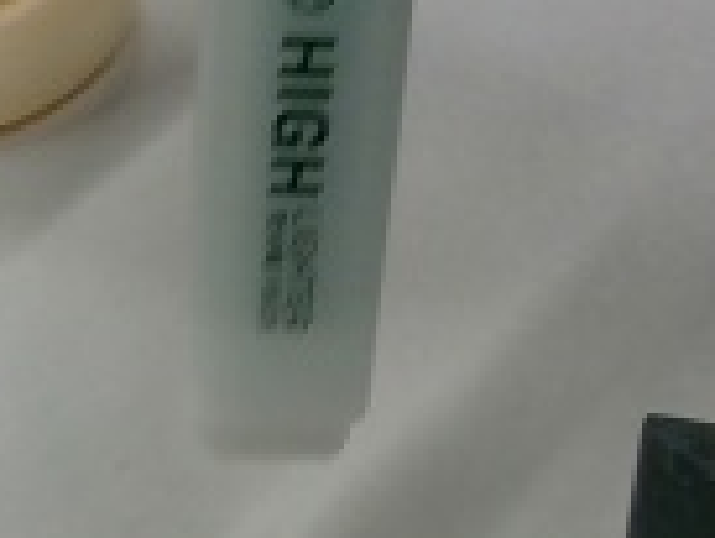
Q1. How much deeper does the point at column 686, row 2 sit in the image than the point at column 148, row 467?
A1. 11.1 cm

Q2. How much deeper does the point at column 2, row 2 sit in the image than the point at column 315, row 483?
A2. 4.9 cm

Q3. How much deeper does the point at column 540, row 174 sit in the image than the point at column 112, row 451?
A3. 5.8 cm

